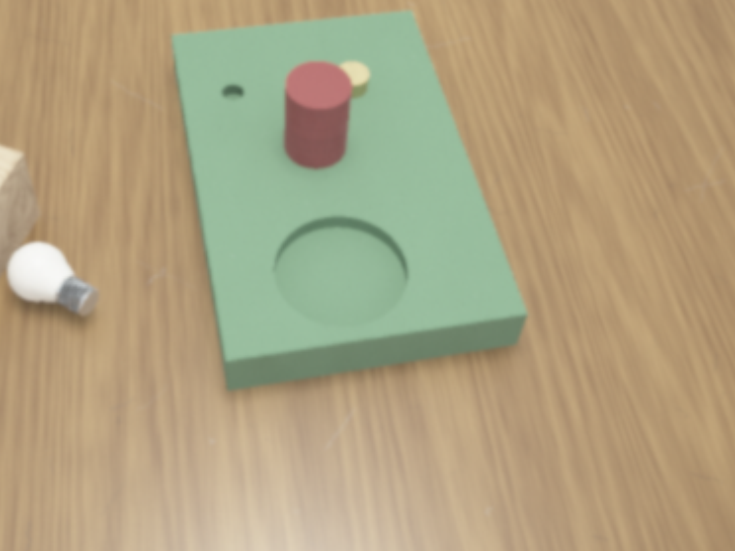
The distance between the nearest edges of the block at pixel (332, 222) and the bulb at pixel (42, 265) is 4.3 cm.
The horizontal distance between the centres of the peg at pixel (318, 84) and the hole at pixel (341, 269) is 6.4 cm.
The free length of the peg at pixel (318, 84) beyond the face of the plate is 3.6 cm.
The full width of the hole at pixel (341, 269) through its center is 5.1 cm.
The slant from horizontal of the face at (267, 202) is 0°.
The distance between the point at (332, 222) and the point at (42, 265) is 11.3 cm.
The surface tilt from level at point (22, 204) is 90°.
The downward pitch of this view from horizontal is 55°.
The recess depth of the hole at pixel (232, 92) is 0.6 cm.
